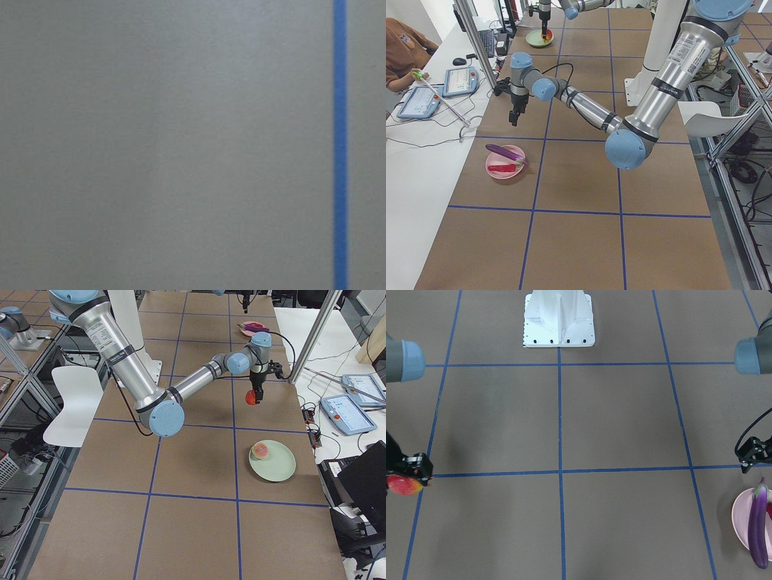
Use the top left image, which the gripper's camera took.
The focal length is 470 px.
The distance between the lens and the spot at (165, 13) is 0.365 m.
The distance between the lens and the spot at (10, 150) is 0.337 m.
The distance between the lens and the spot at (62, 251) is 0.331 m.
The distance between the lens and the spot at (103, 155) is 0.344 m.
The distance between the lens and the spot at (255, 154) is 0.355 m.
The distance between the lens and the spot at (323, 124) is 0.363 m.
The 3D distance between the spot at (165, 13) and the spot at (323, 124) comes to 0.146 m.
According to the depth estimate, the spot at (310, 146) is 0.360 m from the camera.
